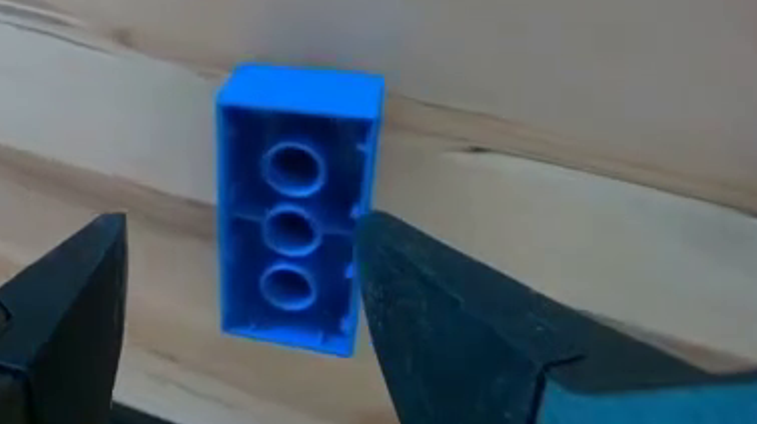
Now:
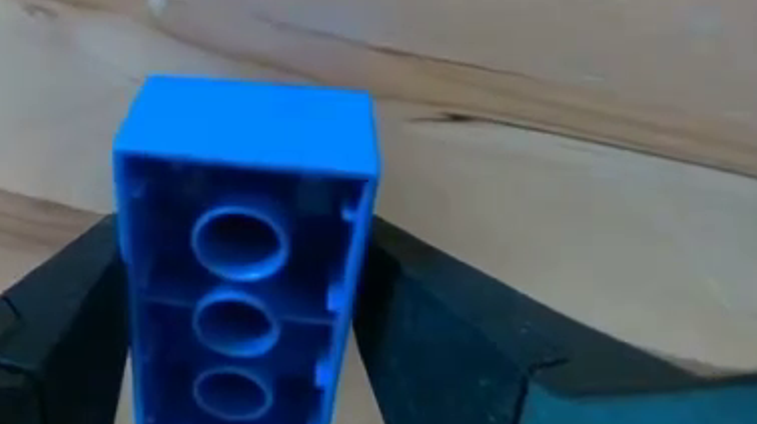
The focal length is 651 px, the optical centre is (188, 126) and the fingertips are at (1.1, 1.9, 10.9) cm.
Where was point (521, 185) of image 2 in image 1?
[527, 197]
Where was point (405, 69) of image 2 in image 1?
[440, 115]
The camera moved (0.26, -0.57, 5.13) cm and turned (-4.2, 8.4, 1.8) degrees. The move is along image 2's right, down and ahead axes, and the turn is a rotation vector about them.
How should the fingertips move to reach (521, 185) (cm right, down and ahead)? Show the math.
Same point in image 1: (527, 197)
Lens distortion: small
With the camera's turn undone = (527, 197) rotated by (4.2, -8.4, -1.8) degrees = (413, 138)
Parallax in x = 413 - 521 = -108 px
Pixels from centre = 413 - 188 = 225 px
Depth = (focal length * move right - pixels from centre * move ahead) / parallax = (651 * 0.26 - 225 * 5.13) / (-108) = (169.26 - 1154.25) / (-108) = -984.99 / (-108) = 9.1 cm
Right of the camera = (x - centre x) * depth / focal length = (521 - 188) * 9.1 / 651 = 4.7 cm
Down from the camera = (y - centre y) * depth / focal length = (185 - 126) * 9.1 / 651 = 0.8 cm
From the fingertips = (right, down, depth) - fingertips = (4.7, 0.8, 9.1) - (1.1, 1.9, 10.9) = (3.6, -1.1, -1.8) cm
Would closing now pinch that exact spot? maybe
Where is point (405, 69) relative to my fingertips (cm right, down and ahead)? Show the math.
Same point in image 1: (440, 115)
Lens distortion: small
With the camera's turn undone = (440, 115) rotated by (4.2, -8.4, -1.8) degrees = (335, 62)
Parallax in x = 335 - 405 = -70 px
Pixels from centre = 335 - 188 = 147 px
Depth = (focal length * move right - pixels from centre * move ahead) / parallax = (651 * 0.26 - 147 * 5.13) / (-70) = (169.26 - 754.11) / (-70) = -584.85 / (-70) = 8.4 cm
Right of the camera = (x - centre x) * depth / focal length = (405 - 188) * 8.4 / 651 = 2.8 cm
Down from the camera = (y - centre y) * depth / focal length = (69 - 126) * 8.4 / 651 = -0.7 cm
From the fingertips = (right, down, depth) - fingertips = (2.8, -0.7, 8.4) - (1.1, 1.9, 10.9) = (1.7, -2.6, -2.5) cm
Would closing now pinch that exact spot? no
